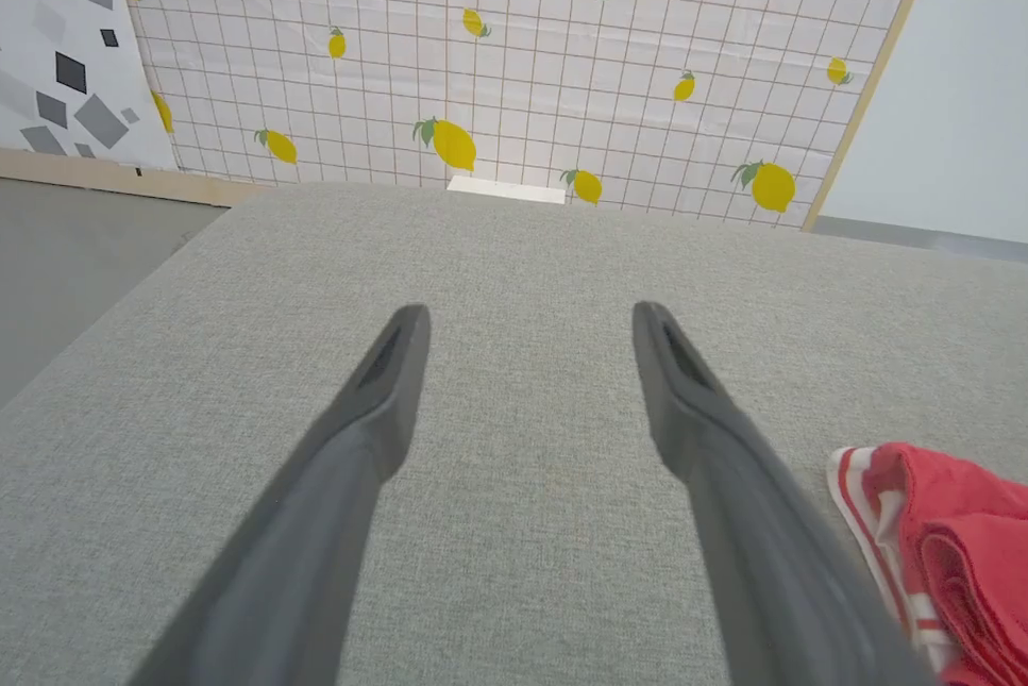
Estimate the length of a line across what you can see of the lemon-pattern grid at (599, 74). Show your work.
Real size ≈ 127.5 cm
Edges: (148, 74), (869, 74)
Size in the image = 869 - 148 = 721 px
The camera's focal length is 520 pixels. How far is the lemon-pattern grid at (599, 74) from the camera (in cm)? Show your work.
Depth = focal length * real size / size in the image = 520 * 127.5 / 721 = 92.0 cm
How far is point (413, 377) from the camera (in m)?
0.094
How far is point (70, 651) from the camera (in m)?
0.174
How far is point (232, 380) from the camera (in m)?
0.277
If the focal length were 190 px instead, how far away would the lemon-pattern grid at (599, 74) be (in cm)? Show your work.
Depth = focal length * real size / size in the image = 190 * 127.5 / 721 = 33.6 cm
